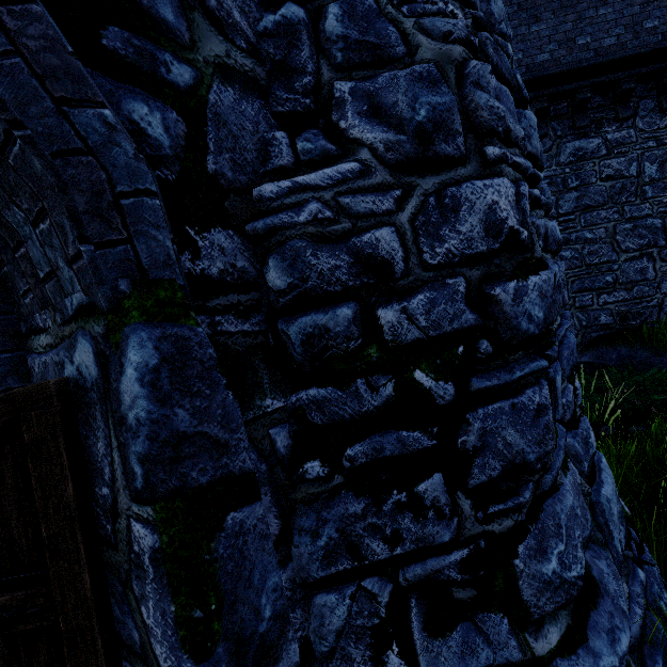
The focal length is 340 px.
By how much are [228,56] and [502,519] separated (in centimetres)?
274

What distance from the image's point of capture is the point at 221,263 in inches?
59.4

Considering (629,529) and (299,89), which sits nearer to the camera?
(299,89)

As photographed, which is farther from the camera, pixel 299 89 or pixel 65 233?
pixel 299 89

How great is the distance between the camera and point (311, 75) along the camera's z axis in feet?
6.19

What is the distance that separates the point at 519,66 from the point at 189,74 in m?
10.3

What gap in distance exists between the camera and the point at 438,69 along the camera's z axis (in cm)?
188

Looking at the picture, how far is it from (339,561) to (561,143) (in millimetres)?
11139

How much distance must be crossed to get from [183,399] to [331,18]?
221 centimetres

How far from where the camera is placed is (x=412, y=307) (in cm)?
176

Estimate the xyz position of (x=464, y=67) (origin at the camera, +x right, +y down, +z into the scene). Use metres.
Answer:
(0.74, -1.51, 1.94)

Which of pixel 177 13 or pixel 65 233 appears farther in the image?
pixel 177 13

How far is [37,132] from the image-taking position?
0.96 m

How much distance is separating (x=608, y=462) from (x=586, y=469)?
2458 mm

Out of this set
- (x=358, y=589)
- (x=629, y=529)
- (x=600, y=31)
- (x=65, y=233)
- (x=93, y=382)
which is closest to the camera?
(x=65, y=233)

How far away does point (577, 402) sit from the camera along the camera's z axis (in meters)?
3.05

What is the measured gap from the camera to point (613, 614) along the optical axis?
2.07 m

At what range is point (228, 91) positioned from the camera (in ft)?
5.40

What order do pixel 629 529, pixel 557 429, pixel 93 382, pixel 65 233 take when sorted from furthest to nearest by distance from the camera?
pixel 629 529 > pixel 557 429 > pixel 93 382 > pixel 65 233

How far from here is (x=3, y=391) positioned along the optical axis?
164 centimetres

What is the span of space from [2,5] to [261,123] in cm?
104

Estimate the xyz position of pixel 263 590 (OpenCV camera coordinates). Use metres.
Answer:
(-0.26, 0.95, 1.26)

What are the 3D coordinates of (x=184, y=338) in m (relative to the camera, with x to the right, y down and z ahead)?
(-0.53, 0.02, 1.20)
